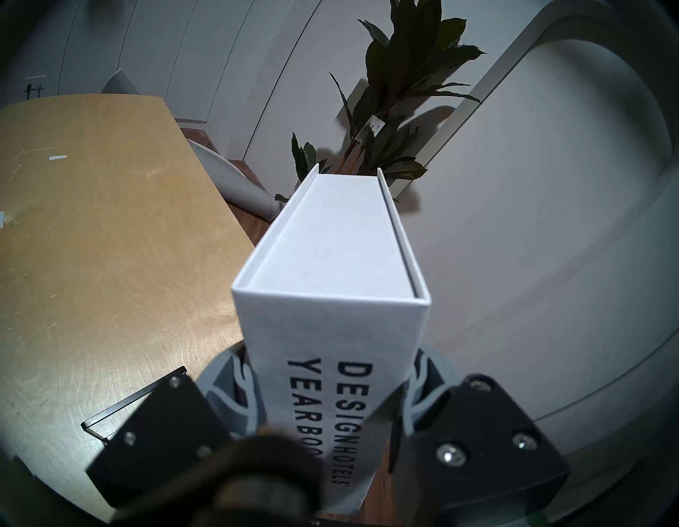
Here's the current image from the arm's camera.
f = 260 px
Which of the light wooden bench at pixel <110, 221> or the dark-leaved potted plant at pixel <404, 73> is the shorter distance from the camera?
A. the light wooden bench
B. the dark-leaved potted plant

A. the light wooden bench

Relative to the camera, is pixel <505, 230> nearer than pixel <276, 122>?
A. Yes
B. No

A. Yes

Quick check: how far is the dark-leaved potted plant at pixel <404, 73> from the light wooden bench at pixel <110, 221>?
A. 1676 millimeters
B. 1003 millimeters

B. 1003 millimeters

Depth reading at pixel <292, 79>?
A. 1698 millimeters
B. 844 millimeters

A. 1698 millimeters

